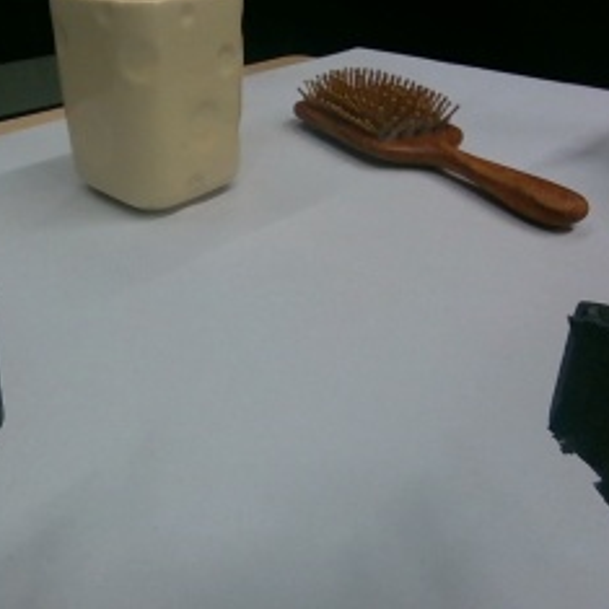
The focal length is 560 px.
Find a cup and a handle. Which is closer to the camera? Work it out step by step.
Cup: pixel (149, 40), depth ≈ 26.7 cm
Handle: pixel (537, 200), depth ≈ 30.5 cm
Depths: 26.7 < 30.5
Closer to the camera: cup
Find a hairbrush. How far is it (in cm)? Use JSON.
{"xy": [384, 115], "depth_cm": 39.3}
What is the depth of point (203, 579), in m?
0.149
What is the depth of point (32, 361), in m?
0.221
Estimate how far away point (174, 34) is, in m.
0.271
